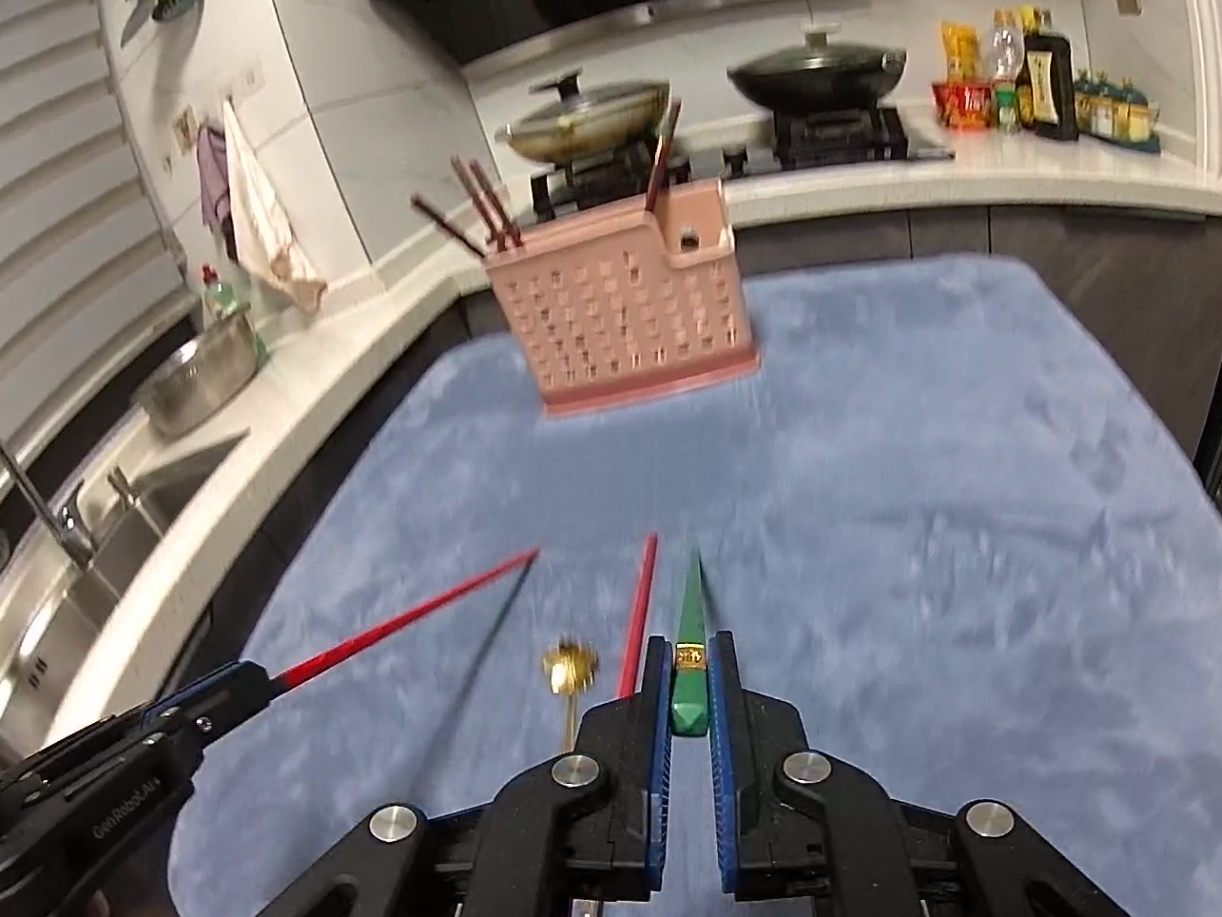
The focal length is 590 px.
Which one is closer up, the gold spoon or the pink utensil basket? The gold spoon.
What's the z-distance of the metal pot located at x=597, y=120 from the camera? ~31.9 in.
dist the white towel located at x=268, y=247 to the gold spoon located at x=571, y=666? ~35.7 in.
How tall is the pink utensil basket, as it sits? ~5.8 in.
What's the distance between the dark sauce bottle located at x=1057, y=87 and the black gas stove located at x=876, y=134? ~15.1 in.
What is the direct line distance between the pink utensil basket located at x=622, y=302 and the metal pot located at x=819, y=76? ~25.7 in.
